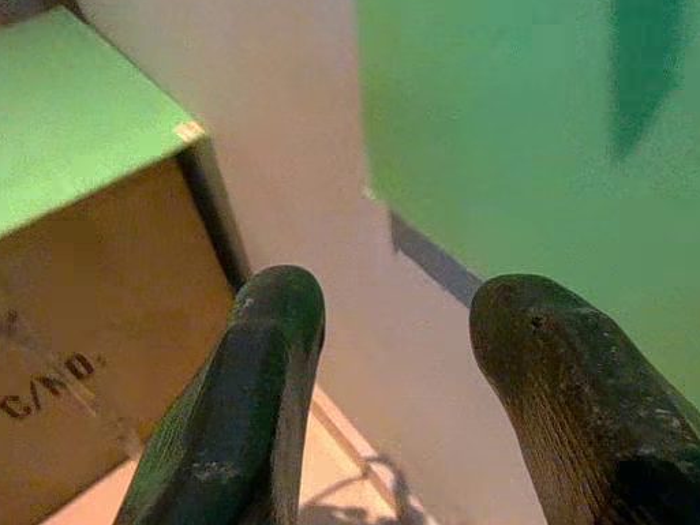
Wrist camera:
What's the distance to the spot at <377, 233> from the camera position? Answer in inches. 13.9 inches.
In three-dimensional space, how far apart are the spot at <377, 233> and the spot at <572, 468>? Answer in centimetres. 28.8 centimetres.
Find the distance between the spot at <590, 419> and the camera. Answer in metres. 0.063 metres.
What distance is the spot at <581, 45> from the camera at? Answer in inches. 5.9 inches.
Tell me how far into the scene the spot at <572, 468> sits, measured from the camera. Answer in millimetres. 68 millimetres.
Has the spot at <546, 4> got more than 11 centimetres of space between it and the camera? Yes.
